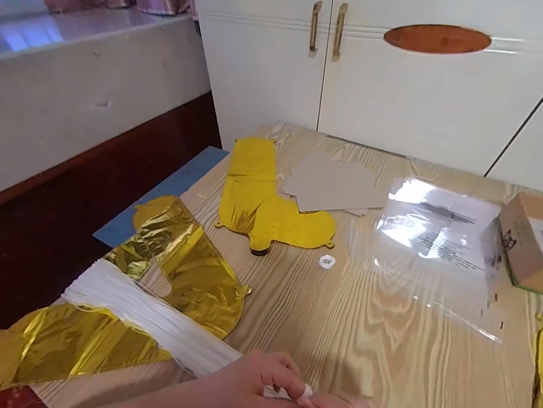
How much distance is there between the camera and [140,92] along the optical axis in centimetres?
91.9

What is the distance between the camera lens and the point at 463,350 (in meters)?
0.356

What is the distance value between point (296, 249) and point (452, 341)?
0.899 feet

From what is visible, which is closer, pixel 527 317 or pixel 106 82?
pixel 527 317

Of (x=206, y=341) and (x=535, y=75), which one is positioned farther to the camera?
(x=535, y=75)

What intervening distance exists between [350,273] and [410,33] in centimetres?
53.9

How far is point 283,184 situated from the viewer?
2.013ft

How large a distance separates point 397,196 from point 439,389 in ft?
1.220

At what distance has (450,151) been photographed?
0.664 m

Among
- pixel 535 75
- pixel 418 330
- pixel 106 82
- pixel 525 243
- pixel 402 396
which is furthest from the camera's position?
pixel 106 82

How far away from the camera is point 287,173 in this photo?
645 mm

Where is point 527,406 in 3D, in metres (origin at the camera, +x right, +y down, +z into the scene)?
(0.322, 0.255, 0.309)

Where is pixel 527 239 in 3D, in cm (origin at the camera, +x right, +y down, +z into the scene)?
(43.8, 6.1, 42.0)

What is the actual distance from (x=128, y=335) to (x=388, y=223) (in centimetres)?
51.2

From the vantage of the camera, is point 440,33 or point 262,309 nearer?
point 262,309

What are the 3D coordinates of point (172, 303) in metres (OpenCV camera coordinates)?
(-0.167, 0.168, 0.414)

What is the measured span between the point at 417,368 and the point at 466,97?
0.608 metres

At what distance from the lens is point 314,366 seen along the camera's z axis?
0.344 m

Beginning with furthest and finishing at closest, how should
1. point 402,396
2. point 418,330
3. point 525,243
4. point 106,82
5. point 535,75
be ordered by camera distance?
point 106,82, point 535,75, point 525,243, point 418,330, point 402,396

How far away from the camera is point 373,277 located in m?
0.438

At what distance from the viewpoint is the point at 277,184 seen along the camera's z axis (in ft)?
2.012

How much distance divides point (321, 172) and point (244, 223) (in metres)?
0.261

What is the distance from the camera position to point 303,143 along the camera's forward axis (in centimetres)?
74.4
